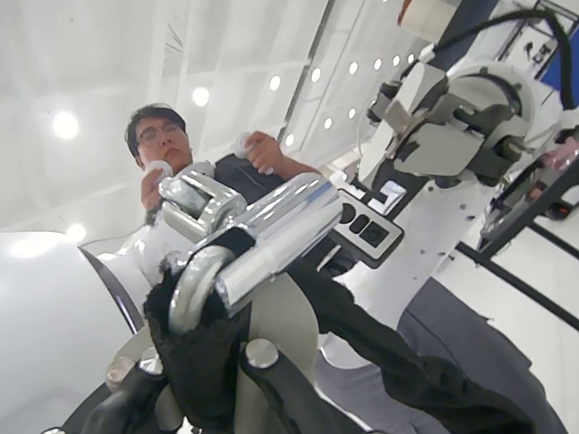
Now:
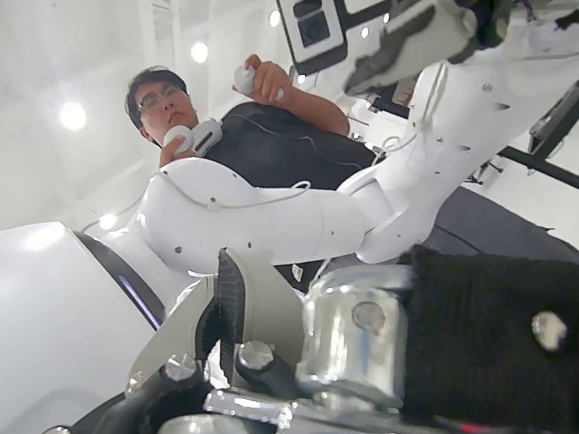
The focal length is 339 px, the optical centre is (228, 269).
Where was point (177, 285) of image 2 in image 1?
hidden
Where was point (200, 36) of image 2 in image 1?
[204, 82]
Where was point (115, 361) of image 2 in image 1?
[106, 371]
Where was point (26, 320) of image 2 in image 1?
[35, 320]
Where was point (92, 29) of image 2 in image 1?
[103, 51]
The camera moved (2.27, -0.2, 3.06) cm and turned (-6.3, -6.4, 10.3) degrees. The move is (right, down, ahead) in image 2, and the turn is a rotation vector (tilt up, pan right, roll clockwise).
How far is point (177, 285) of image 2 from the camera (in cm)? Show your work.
Same point in image 1: hidden, so can't triangulate
Estimated depth ≈ 29.9 cm
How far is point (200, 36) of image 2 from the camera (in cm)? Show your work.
Same point in image 1: (204, 82)
Lens distortion: small
Corrected for the turn = (204, 82) rotated by (6.3, 6.4, -10.3) degrees = (203, 36)
Shift in x = 203 - 200 = 3 px, too small to triangulate
Estimated depth ≈ 365.5 cm
